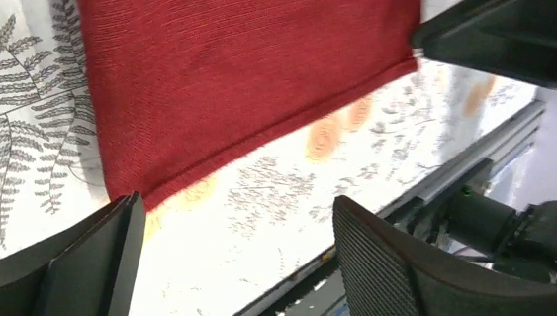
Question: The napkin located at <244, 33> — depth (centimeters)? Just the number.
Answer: 20.6

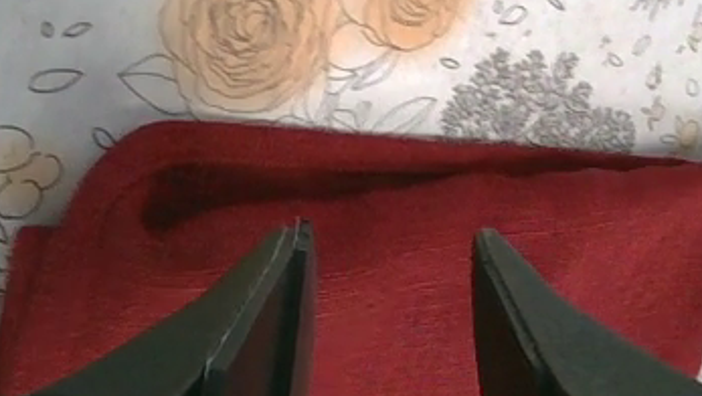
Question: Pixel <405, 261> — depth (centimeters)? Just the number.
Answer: 20.6

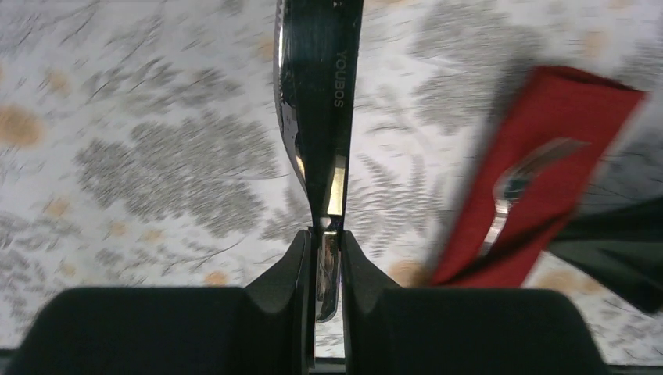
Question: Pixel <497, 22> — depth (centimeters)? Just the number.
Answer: 21.7

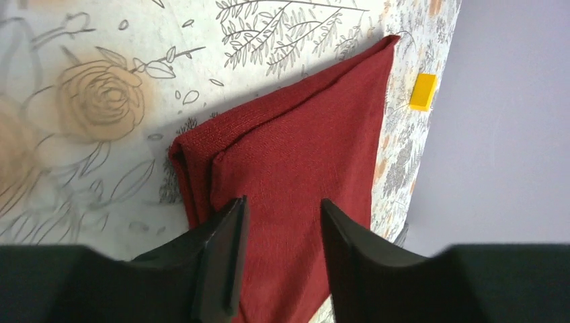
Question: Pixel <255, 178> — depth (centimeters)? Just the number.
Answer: 16.3

